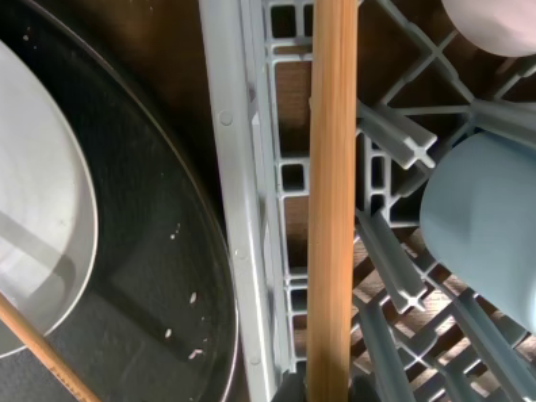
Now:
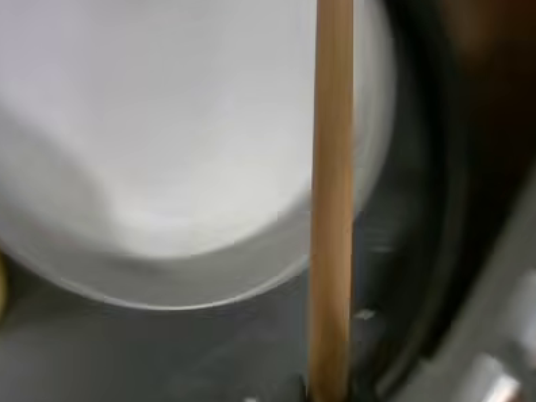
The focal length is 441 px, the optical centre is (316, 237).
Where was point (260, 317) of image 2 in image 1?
[107, 332]
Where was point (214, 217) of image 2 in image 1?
[14, 264]
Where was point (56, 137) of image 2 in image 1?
out of view
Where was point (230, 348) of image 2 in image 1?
[99, 367]
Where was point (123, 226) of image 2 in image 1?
out of view
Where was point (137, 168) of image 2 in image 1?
out of view
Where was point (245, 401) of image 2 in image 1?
out of view
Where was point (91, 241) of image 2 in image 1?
out of view
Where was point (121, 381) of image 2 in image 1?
out of view
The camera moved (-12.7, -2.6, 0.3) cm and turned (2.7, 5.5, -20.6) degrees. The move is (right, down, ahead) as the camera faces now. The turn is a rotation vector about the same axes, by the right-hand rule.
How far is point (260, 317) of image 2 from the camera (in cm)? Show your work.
Same point in image 1: (107, 332)
Lens distortion: small
Corrected for the turn = (107, 332) rotated by (-2.7, -5.5, 20.6) degrees = (26, 267)
Parallax in x = 26 − 260 = -234 px
Pixels from centre = 26 − 316 = -290 px
Depth = (focal length × move right − pixels from centre × move ahead) ÷ parallax = (441 × (-12.7) − (-290) × 0.3) ÷ (-234) = (-5600.7 − (-87)) ÷ (-234) = -5513.7 ÷ (-234) = 23.6 cm
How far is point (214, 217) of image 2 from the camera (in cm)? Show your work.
Same point in image 1: (14, 264)
Lens distortion: small
Corrected for the turn = (14, 264) rotated by (-2.7, -5.5, 20.6) degrees = (-44, 163)
Parallax in x = -44 − 214 = -258 px
Pixels from centre = -44 − 316 = -360 px
Depth = (focal length × move right − pixels from centre × move ahead) ÷ parallax = (441 × (-12.7) − (-360) × 0.3) ÷ (-258) = (-5600.7 − (-108)) ÷ (-258) = -5492.7 ÷ (-258) = 21.3 cm
